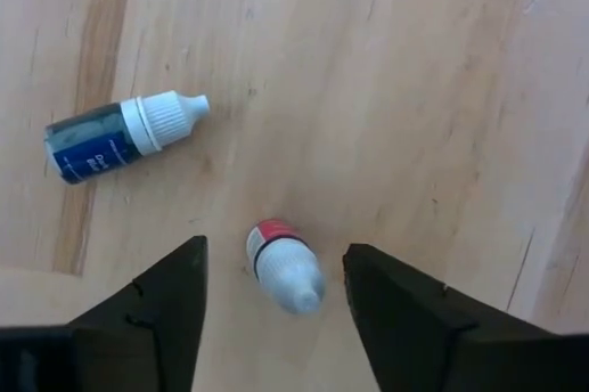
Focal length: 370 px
Should the end effector go left or right so it's aligned with the white cap near (161, 116)? Left!
Project the fingertip-to-bottle near (96, 141) vector onto the approach axis: how long is it in cm? About 0.7cm along the axis.
gripper axis vs the bottle near (96, 141): inside 4cm? nope
Determine the axial distance between the fingertips and the white cap near (161, 116). Answer in cm. 1.3cm forward.
